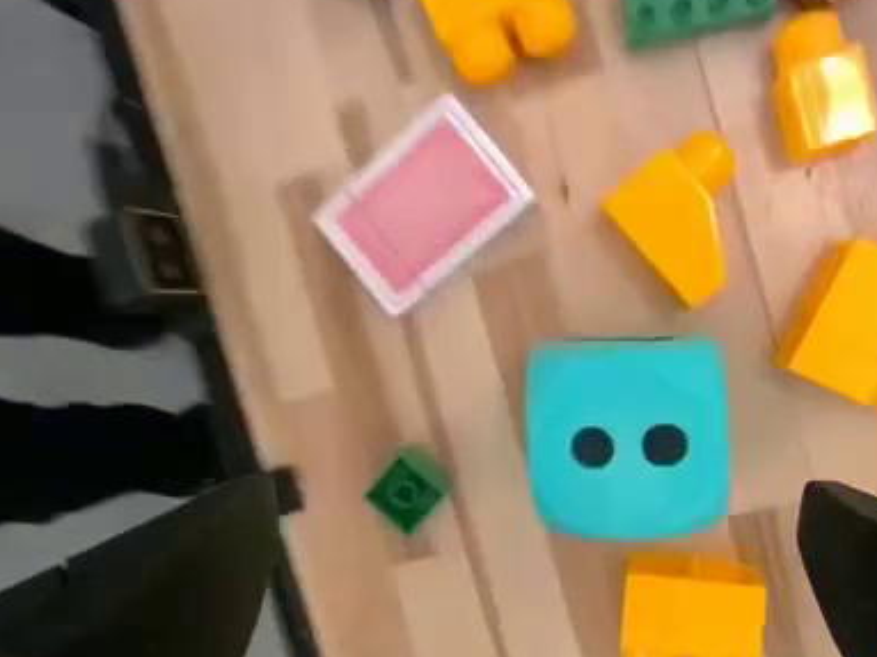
Would sliding the card at 422,202 a little rightward in the image bring it nearer to the die at 626,433? Yes
Which direction, left or right in the image, do you nudge the yellow brick at 694,619 to move it farther from the card at 422,202? Right
